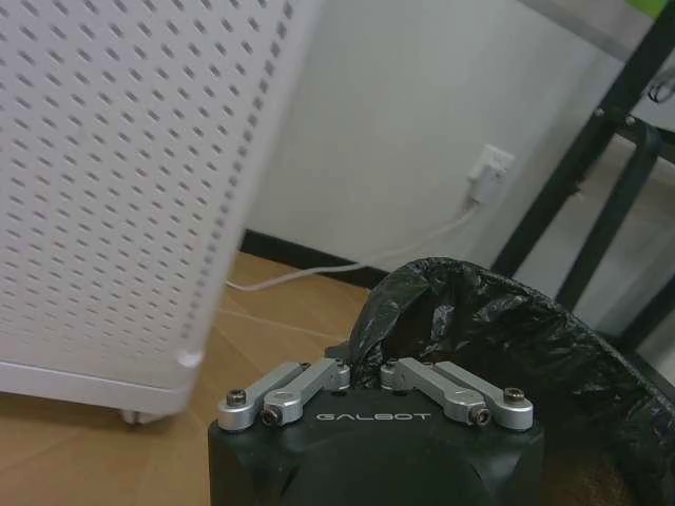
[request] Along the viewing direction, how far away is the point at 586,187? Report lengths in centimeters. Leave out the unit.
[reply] 96.2
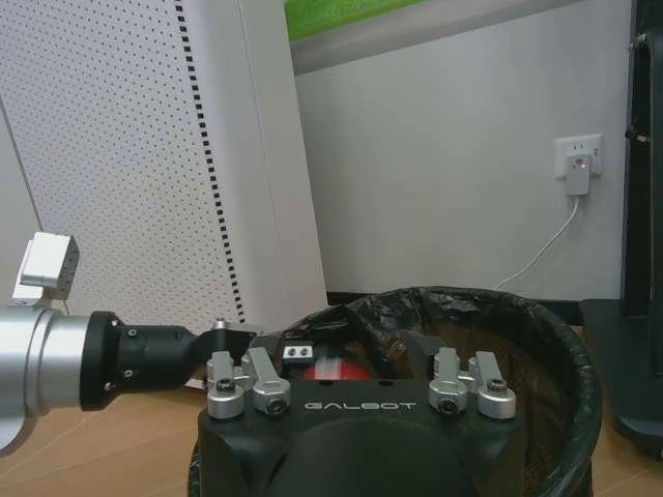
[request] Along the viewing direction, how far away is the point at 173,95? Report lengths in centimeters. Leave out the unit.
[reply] 63.9
